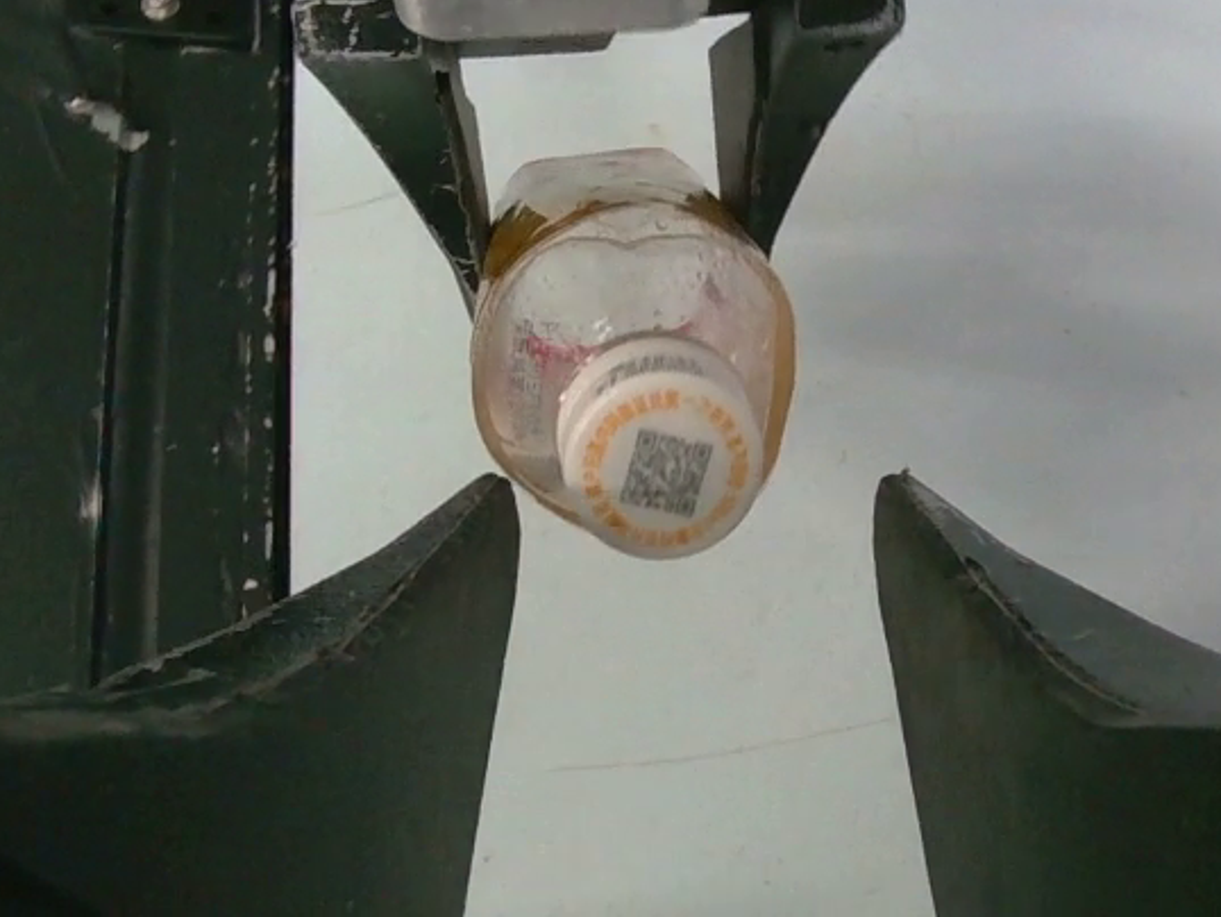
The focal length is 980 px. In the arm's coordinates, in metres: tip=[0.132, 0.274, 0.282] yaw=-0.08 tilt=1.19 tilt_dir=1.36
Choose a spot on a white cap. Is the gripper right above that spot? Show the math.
White cap: at (659, 434)
Spot straight below the gripper: (693, 490)
Offset right in the image: about -0.008 m
Offset up in the image: about 0.006 m
Image right, in the arm's axes = (cos(yaw), sin(yaw)) = (cos(-0.08), sin(-0.08)) = (0.997, -0.080)
Image up, in the arm's axes = (-sin(yaw), cos(yaw)) = (0.080, 0.997)
Move = offset right * image right + offset up * image up = -0.008 * (0.997, -0.080) + 0.006 * (0.080, 0.997) = (-0.007, 0.007) m
Target = tip + move = (0.132, 0.274) + (-0.007, 0.007) = (0.125, 0.281) m
Length of the move = sqrt((-0.007)^2 + 0.007^2) = 0.010 m
Lined up (within 0.02 m)? 0.010 < 0.02, so yes
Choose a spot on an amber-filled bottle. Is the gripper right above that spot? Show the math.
Amber-filled bottle: at (632, 348)
Spot straight below the gripper: (693, 490)
Offset right in the image: about -0.011 m
Offset up in the image: about 0.021 m
Image right, in the arm's axes = (cos(yaw), sin(yaw)) = (cos(-0.08), sin(-0.08)) = (0.997, -0.080)
Image up, in the arm's axes = (-sin(yaw), cos(yaw)) = (0.080, 0.997)
Move = offset right * image right + offset up * image up = -0.011 * (0.997, -0.080) + 0.021 * (0.080, 0.997) = (-0.009, 0.022) m
Target = tip + move = (0.132, 0.274) + (-0.009, 0.022) = (0.123, 0.296) m
Length of the move = sqrt((-0.009)^2 + 0.022^2) = 0.024 m
Lined up (within 0.02 m)? 0.024 >= 0.02, so no
